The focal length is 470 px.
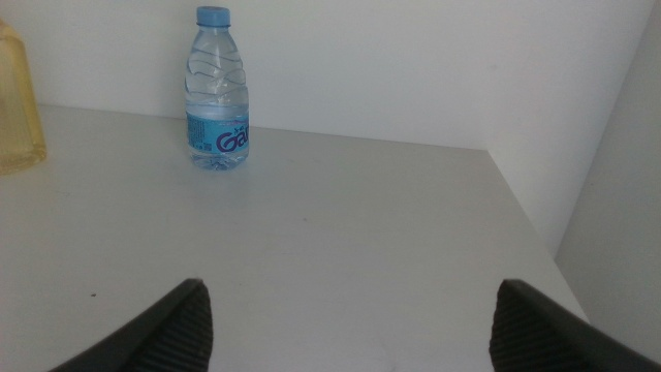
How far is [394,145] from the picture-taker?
0.647 m

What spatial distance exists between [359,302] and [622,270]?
0.411 meters

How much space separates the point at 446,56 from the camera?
59.3cm

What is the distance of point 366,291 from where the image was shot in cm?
35.6

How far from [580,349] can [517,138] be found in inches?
24.18

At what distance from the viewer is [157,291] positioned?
33.6cm

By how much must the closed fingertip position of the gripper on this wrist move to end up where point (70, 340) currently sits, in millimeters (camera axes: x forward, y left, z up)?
(170, 164, -62)

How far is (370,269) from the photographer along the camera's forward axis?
38.1 centimetres

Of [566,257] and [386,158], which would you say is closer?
[386,158]

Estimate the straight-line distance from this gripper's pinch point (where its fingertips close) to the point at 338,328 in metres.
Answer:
0.209

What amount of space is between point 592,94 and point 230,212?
1.622ft

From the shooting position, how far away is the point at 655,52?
545mm

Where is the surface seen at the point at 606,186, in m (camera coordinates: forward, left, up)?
(0.624, -0.376, 0.003)

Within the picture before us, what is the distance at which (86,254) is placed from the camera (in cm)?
36.8

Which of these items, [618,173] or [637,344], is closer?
[637,344]

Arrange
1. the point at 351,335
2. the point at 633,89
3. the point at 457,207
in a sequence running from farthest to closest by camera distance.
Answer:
the point at 633,89
the point at 457,207
the point at 351,335

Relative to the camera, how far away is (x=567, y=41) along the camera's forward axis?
582 mm

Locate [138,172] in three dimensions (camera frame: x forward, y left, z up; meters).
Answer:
(0.505, 0.200, 0.018)

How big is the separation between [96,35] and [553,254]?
72.6 cm

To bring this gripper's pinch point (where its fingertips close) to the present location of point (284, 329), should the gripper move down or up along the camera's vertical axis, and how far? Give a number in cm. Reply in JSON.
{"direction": "down", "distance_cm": 6.2}

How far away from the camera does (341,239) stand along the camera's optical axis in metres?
0.418

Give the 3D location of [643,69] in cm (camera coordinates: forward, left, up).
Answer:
(56.5, -38.7, 14.4)

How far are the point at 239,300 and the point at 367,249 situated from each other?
0.125m

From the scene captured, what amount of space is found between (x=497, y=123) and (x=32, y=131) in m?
0.560

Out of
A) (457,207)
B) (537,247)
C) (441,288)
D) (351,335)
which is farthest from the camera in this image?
(457,207)

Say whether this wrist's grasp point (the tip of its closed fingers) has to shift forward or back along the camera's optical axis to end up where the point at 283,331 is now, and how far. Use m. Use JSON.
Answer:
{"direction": "forward", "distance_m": 0.192}

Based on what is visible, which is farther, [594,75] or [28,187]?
[594,75]
